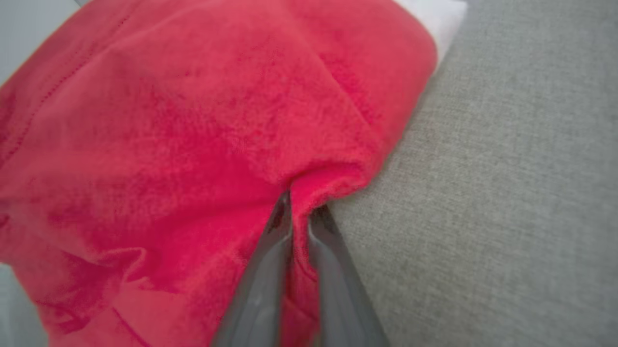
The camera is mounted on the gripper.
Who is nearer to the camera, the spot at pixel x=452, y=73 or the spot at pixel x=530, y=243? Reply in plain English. Of the spot at pixel x=452, y=73 and the spot at pixel x=530, y=243, the shallower in depth is the spot at pixel x=530, y=243.
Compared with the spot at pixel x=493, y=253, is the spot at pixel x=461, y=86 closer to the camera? No.
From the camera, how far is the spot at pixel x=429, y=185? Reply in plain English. Along the camera's viewing axis, the spot at pixel x=429, y=185 is 81 millimetres out.
